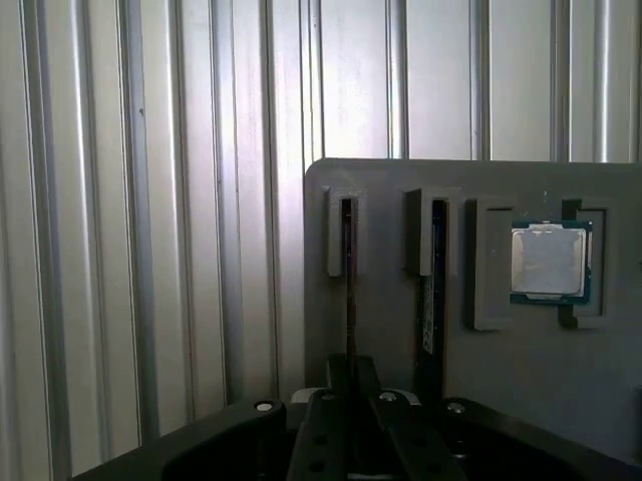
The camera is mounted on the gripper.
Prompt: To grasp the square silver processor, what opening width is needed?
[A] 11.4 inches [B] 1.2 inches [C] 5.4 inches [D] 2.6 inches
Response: B

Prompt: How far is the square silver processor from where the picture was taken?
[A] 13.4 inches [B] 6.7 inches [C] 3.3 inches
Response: B

